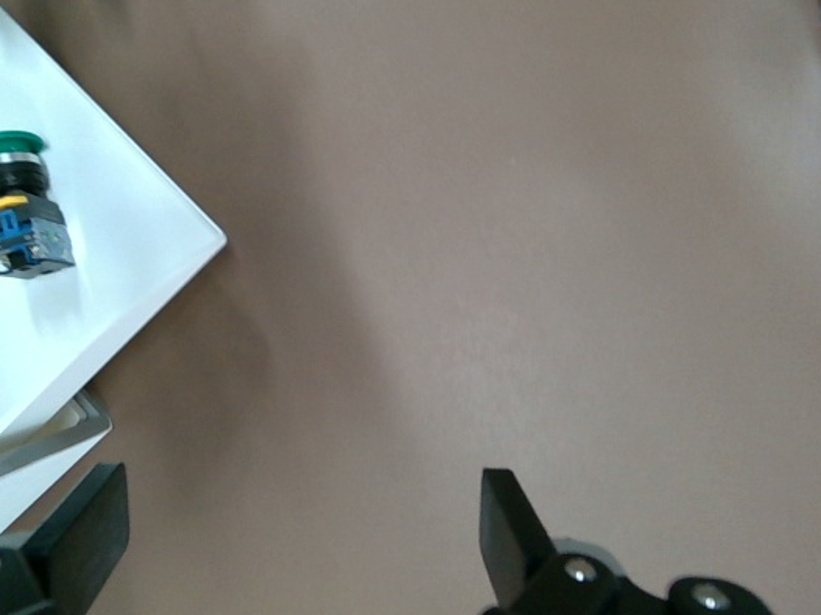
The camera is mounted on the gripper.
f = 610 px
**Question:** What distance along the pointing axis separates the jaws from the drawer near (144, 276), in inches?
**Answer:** The along-axis distance from the fingertips to the drawer near (144, 276) works out to 7.5in.

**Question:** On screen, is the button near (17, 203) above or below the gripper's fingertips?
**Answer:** In the shot, the button near (17, 203) is above the gripper's fingertips.

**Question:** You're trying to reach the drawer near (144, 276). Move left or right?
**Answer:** The lateral correction needed for the drawer near (144, 276) is to the left.

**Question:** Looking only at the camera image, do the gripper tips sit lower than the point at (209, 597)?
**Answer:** No.

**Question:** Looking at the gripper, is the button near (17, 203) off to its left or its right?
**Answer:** Measured against the claw, the button near (17, 203) lies left.

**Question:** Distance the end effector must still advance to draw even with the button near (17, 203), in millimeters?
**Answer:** The axial distance from the jaws to the button near (17, 203) is 167mm.

